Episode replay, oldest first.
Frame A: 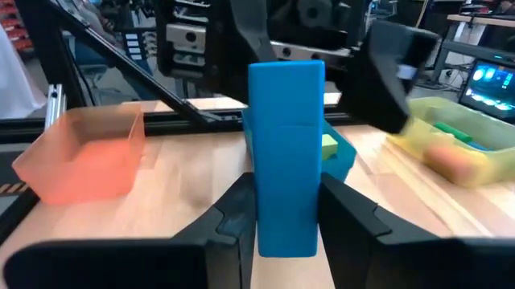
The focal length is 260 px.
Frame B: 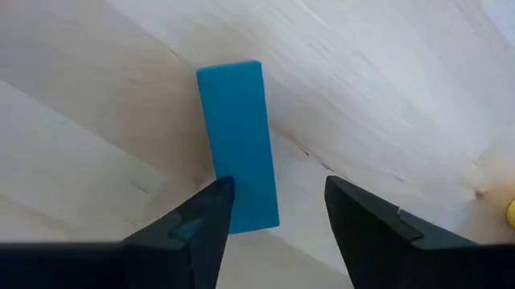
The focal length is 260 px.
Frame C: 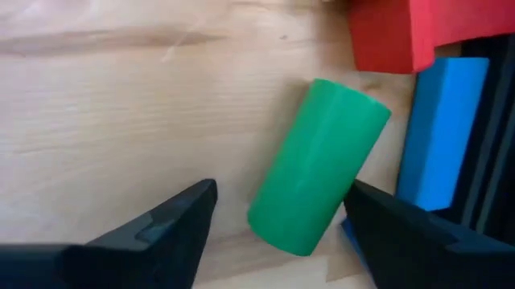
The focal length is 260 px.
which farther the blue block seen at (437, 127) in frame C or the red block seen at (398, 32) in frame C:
blue block
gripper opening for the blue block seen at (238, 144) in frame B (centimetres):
2.2
